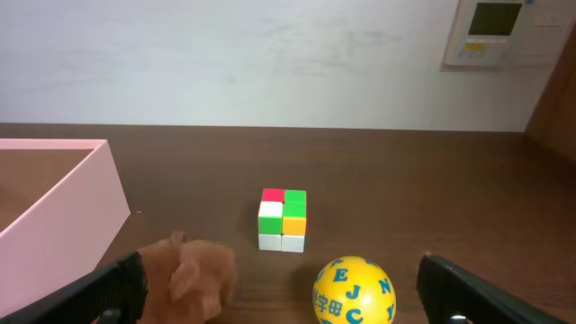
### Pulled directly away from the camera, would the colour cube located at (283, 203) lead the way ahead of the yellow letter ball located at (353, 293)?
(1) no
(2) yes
2

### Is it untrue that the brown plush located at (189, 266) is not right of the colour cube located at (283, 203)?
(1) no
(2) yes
1

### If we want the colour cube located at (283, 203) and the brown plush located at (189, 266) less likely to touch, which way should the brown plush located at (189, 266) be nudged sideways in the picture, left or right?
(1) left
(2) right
1

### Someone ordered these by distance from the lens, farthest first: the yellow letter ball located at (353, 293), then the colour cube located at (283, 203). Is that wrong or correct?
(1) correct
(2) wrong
2

